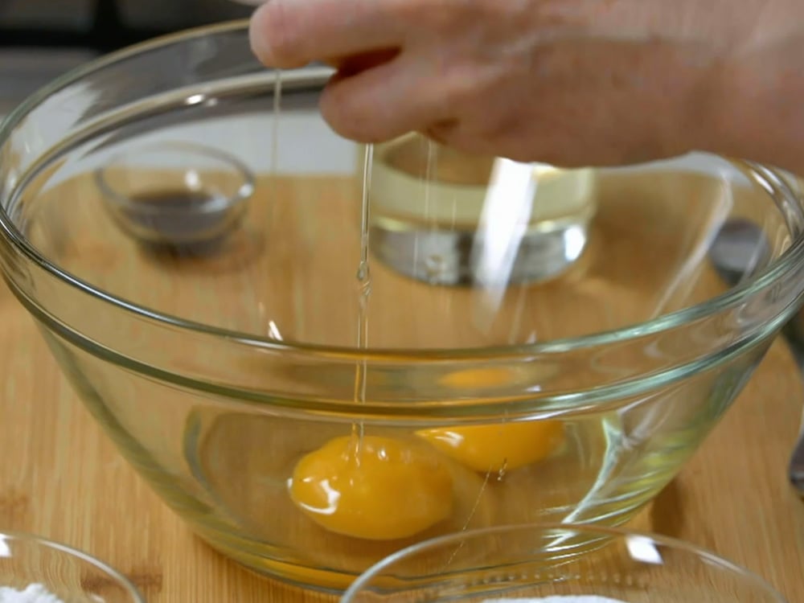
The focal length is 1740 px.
How long is the egg yolk at column 373, row 487, measured along its longest visible side? (in m) No need to be exact.
0.04 m.
Give me the longest visible dimension of the small glass dish at column 175, row 193. (in m) No need to be exact.
0.06 m.
I'd like the distance from the camera to the egg yolk at column 373, row 487. (in m) No need to be exact.
0.49 m.
